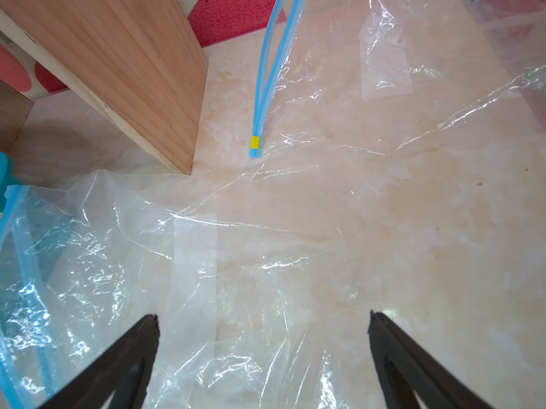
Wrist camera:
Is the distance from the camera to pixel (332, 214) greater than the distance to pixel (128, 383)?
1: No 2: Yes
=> 2
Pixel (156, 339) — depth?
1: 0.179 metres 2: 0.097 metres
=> 2
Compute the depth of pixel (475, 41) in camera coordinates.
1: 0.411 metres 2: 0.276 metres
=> 2
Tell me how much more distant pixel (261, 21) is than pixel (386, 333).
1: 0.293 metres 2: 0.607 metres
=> 1
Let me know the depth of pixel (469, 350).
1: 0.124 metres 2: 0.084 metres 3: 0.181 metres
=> 3
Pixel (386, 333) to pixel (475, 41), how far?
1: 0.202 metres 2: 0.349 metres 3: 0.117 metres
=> 2
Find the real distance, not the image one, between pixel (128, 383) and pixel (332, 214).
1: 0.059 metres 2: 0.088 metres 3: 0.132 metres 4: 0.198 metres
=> 4
